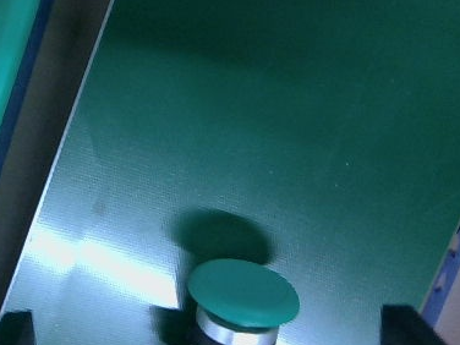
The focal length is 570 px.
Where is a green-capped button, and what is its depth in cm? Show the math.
Location: (241, 293)
Edges: (191, 274), (296, 313)
Apparent size = √((296 - 191)² + (313 - 274)²) = 112 px
Real size ≈ 3.9 cm
Distance = focal length · real size / apparent size = 570 · 3.9 / 112 = 19.8 cm
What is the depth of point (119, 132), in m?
0.20
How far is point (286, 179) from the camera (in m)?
0.21
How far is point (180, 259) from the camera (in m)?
0.21
